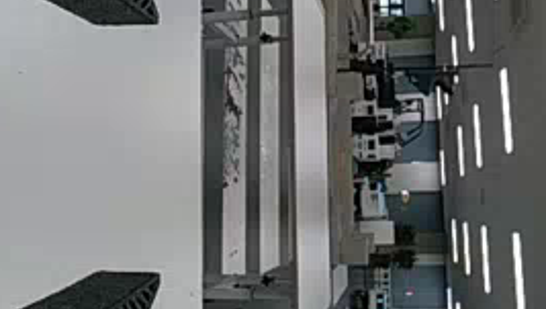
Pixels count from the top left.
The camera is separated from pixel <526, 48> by 525 centimeters.
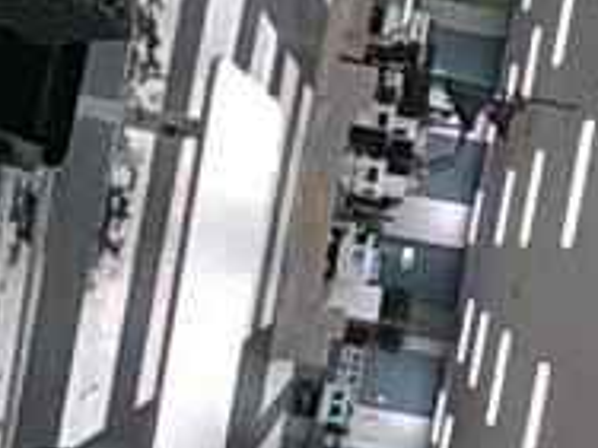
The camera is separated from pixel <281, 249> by 642 centimeters.
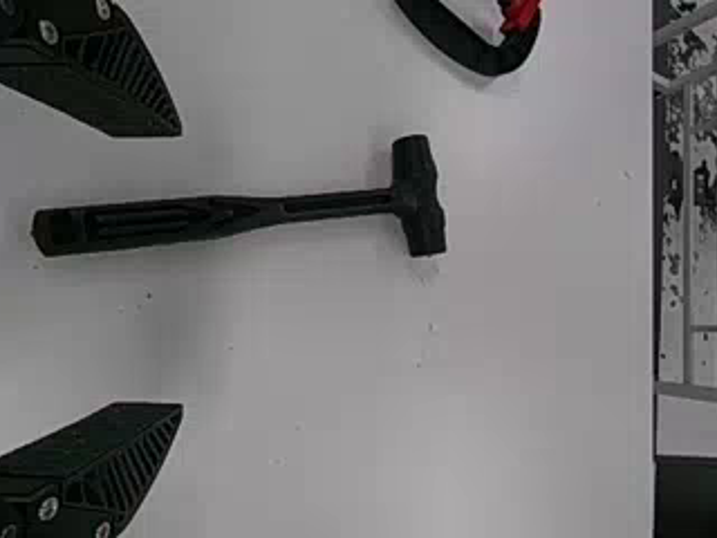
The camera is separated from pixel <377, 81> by 30 centimeters.
